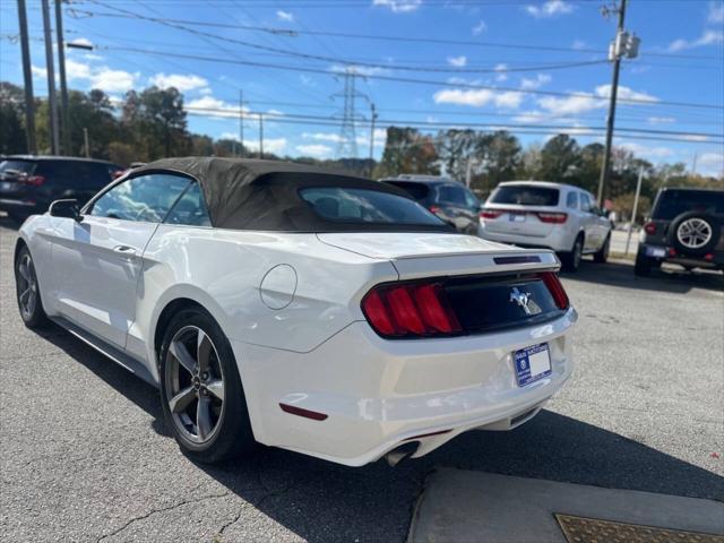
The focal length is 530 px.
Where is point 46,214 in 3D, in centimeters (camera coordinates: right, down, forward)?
(-268, -49, 452)

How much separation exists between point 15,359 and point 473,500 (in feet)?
11.6

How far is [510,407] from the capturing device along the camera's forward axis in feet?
7.79

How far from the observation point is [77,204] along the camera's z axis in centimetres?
436

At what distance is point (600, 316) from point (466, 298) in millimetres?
5328

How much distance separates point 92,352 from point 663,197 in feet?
34.1

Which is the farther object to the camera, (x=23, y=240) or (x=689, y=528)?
(x=23, y=240)

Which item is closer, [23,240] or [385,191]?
[385,191]

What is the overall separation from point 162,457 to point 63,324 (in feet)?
6.23

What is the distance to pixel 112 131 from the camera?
7606 cm

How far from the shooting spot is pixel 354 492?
2.58 m

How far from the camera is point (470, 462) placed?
2971 mm

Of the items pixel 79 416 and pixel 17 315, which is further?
pixel 17 315

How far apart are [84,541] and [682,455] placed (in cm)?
321

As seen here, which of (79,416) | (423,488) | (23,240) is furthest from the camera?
(23,240)

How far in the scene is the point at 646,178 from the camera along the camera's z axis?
3049 inches

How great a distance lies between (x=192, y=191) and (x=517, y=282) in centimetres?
195

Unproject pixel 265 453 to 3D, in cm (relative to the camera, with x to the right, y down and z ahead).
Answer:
(-52, 98, 287)

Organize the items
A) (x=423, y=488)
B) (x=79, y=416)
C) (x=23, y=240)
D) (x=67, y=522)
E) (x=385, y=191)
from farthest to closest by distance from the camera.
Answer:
(x=23, y=240) → (x=385, y=191) → (x=79, y=416) → (x=423, y=488) → (x=67, y=522)

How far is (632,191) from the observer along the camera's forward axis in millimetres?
77625

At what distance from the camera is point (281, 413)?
7.46ft

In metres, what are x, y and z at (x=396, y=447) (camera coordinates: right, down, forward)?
(0.14, 0.70, 2.13)

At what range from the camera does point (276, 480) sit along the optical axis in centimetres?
265
